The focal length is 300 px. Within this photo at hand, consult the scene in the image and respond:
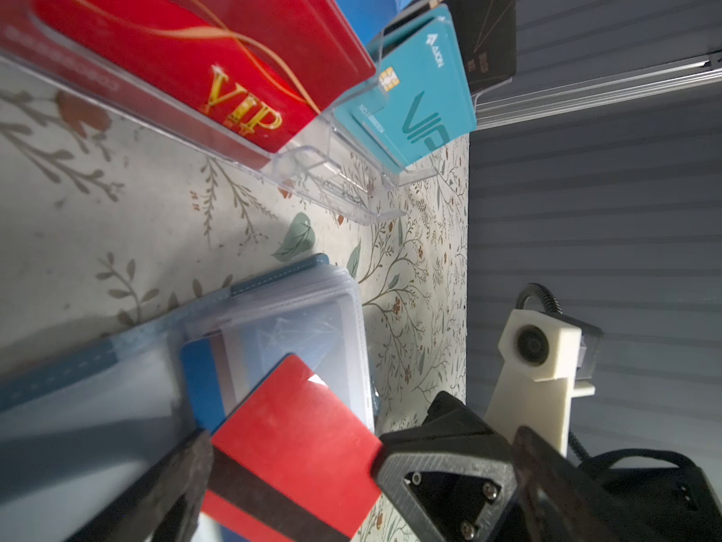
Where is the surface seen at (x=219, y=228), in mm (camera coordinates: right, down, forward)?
(-54, -15, 116)

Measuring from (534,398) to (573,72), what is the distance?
2.190 ft

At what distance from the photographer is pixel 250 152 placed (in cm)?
11.7

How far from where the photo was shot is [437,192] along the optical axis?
42.3 cm

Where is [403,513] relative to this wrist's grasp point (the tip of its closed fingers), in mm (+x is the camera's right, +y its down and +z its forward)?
(21, 55, 48)

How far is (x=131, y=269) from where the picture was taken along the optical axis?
3.52 inches

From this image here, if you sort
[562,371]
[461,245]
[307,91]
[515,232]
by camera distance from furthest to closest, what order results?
[515,232], [461,245], [562,371], [307,91]

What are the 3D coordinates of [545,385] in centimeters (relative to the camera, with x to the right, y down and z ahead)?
(10.3, 5.9, 17.0)

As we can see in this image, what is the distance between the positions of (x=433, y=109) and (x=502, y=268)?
58.9 centimetres

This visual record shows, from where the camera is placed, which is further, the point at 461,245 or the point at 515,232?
the point at 515,232

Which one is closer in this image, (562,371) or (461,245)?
(562,371)

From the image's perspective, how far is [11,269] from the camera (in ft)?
0.22

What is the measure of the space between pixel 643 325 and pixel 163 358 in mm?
745

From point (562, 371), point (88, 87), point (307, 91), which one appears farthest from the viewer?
point (562, 371)

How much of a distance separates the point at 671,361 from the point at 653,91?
18.29 inches

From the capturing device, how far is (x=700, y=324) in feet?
1.72

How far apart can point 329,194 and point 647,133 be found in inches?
28.22

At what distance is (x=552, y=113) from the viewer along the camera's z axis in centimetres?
65.0

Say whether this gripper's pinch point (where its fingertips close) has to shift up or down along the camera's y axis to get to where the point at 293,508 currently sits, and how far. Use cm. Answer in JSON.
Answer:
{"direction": "down", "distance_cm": 3.5}

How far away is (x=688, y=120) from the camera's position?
21.70 inches

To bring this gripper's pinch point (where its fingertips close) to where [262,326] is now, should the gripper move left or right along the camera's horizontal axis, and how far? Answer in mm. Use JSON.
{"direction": "left", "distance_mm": 32}

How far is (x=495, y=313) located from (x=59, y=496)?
0.71 metres

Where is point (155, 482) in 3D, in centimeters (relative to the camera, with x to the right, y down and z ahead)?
(-4.8, 4.6, 7.1)

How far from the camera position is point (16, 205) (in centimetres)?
6.9

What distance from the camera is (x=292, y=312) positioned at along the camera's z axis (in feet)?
0.36

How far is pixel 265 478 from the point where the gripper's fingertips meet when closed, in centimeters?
4.1

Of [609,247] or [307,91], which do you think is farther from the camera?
[609,247]
